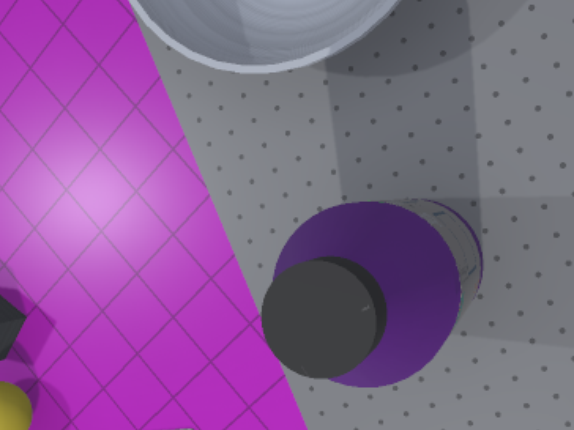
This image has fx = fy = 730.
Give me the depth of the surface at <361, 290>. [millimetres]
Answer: The surface at <361, 290> sits about 176 millimetres away.
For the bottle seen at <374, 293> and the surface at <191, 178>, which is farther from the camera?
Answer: That's the surface at <191, 178>.
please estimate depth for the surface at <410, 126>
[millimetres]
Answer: Depth: 316 millimetres.
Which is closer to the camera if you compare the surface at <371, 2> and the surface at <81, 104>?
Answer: I'd say the surface at <371, 2>.
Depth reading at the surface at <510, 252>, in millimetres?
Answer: Maybe 304 millimetres.
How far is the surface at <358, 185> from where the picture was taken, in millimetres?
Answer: 324 millimetres, roughly.
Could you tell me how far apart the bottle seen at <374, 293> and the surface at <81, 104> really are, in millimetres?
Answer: That's roughly 241 millimetres.
